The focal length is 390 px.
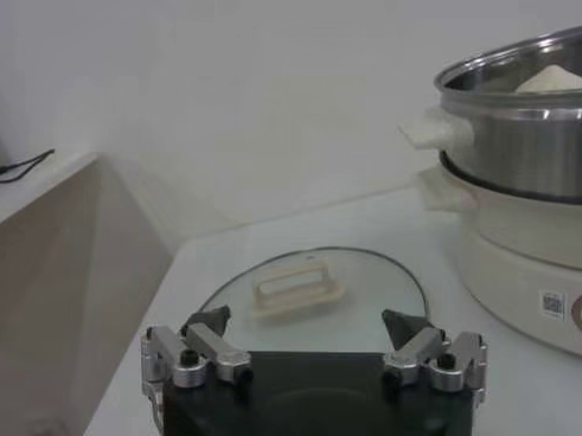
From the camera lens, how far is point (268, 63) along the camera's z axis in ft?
1.946

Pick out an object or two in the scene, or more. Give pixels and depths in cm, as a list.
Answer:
- lid (296, 287): 41.6 cm

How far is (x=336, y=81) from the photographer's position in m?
0.604

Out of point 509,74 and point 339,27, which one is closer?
point 509,74

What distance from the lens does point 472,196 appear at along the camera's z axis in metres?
0.317

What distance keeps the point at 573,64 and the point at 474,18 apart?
212mm

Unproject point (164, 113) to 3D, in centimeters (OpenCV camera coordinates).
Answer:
(-20.3, -16.8, 62.5)

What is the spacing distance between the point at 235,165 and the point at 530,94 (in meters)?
0.487

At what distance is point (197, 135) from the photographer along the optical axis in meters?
0.640

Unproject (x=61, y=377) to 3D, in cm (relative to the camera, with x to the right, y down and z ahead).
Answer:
(-51.2, 35.5, 86.0)

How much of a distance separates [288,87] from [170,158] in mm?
230

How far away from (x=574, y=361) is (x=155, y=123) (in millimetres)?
613

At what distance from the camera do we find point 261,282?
418mm

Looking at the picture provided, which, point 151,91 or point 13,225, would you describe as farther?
point 13,225

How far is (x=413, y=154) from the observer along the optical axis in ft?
2.142

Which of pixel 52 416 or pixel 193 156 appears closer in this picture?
pixel 193 156

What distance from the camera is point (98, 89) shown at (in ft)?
1.998

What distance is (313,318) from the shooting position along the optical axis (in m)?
0.440
